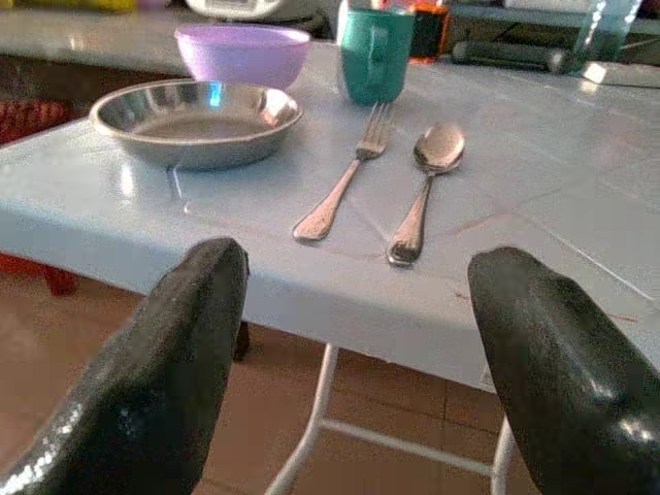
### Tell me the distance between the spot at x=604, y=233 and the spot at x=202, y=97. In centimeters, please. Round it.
34 cm

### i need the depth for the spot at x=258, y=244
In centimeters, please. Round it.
23 cm

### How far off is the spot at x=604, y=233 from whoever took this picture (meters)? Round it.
0.27 m

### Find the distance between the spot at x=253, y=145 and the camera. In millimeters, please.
295 mm

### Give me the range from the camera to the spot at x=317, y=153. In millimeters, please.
339 mm

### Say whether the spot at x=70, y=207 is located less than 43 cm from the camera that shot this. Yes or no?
yes

